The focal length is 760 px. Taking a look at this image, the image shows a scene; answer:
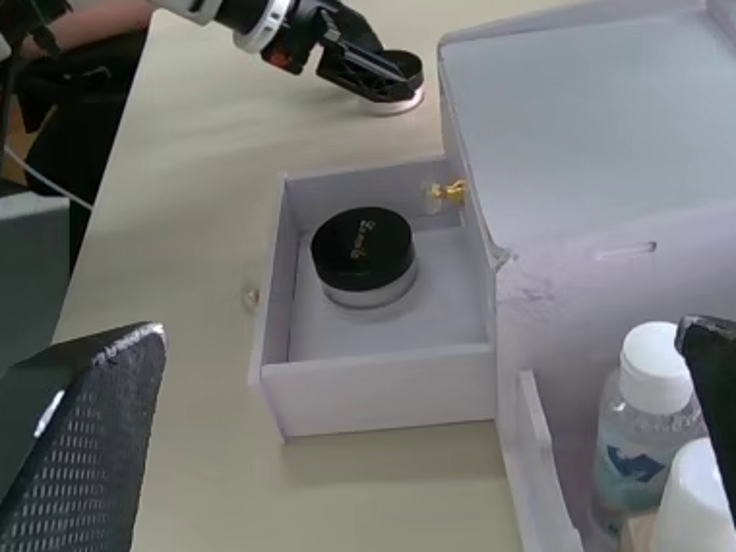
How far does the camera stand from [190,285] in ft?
1.47

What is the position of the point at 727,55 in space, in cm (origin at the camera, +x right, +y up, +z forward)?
(15.5, 9.5, 32.9)

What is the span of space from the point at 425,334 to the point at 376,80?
223mm

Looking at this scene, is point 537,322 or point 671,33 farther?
point 671,33

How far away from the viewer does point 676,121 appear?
0.30 m

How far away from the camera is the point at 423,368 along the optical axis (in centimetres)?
31.2

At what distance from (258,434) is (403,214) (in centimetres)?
14.3

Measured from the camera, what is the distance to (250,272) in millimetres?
450

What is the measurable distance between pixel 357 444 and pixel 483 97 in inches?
6.59

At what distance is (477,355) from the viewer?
12.05 inches

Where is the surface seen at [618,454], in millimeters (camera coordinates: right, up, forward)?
(83, -59, 253)

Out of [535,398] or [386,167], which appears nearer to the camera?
[535,398]

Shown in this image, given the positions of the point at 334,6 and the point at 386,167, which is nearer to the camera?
the point at 386,167

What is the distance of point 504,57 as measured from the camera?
354mm

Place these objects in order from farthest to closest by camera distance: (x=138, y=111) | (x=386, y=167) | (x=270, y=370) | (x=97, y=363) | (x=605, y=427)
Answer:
1. (x=138, y=111)
2. (x=386, y=167)
3. (x=270, y=370)
4. (x=605, y=427)
5. (x=97, y=363)

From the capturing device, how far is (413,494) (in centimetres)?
33.4

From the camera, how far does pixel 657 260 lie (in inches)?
10.30

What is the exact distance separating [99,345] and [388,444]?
286mm

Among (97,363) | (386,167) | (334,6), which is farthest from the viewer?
(334,6)

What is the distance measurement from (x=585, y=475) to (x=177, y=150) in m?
0.38

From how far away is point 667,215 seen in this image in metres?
0.26

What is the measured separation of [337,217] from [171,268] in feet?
0.40

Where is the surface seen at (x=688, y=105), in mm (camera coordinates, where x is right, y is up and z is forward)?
(128, 68, 304)
